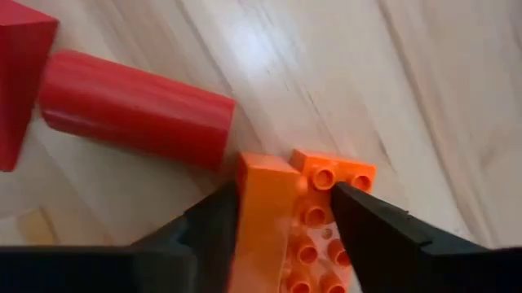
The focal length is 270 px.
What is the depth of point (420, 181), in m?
0.128
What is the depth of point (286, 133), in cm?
11.7
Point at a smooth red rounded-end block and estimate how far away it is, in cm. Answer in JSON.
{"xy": [109, 102], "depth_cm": 8.0}
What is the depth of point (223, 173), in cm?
11.6
